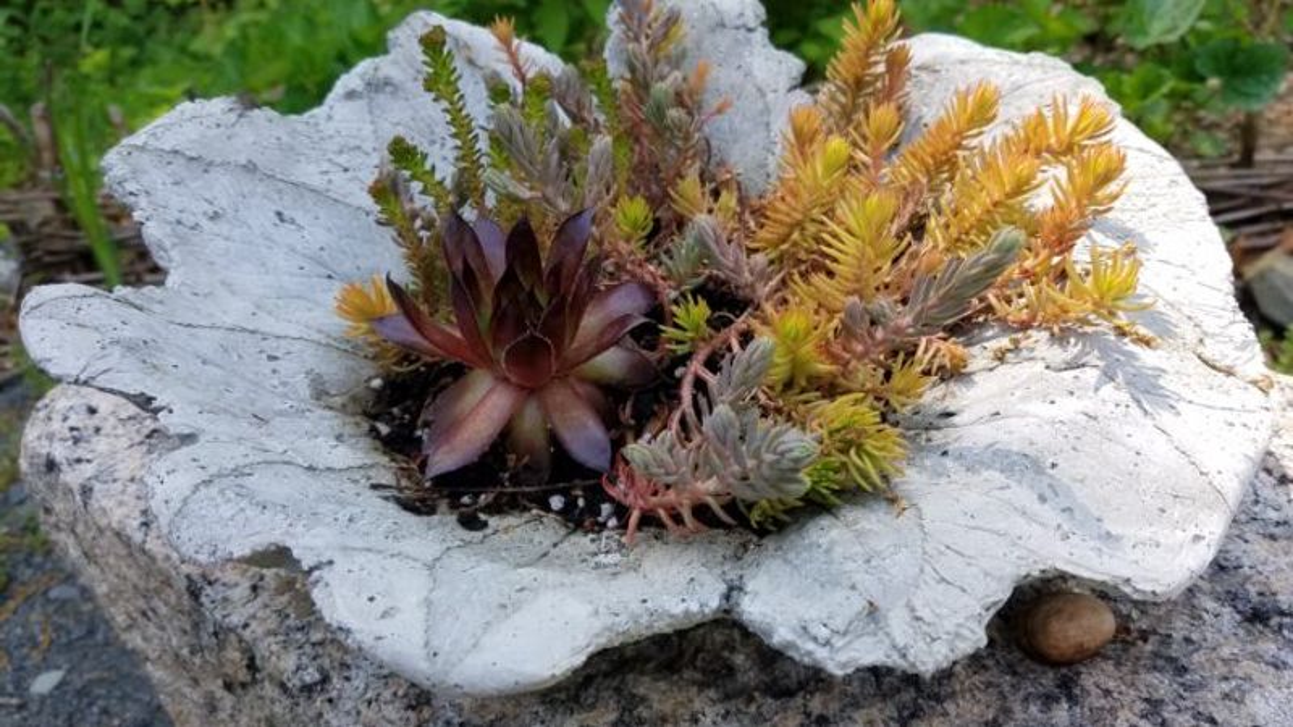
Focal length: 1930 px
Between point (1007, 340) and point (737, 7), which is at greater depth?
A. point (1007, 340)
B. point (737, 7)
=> B
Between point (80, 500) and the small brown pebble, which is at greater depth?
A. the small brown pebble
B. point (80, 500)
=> B
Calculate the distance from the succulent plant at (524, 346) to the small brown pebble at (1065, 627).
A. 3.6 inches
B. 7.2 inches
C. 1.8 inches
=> B
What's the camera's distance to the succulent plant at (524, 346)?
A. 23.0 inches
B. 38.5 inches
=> A
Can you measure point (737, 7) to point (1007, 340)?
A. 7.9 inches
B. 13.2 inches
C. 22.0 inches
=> A
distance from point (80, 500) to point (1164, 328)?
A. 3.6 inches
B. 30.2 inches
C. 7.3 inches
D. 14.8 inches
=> D
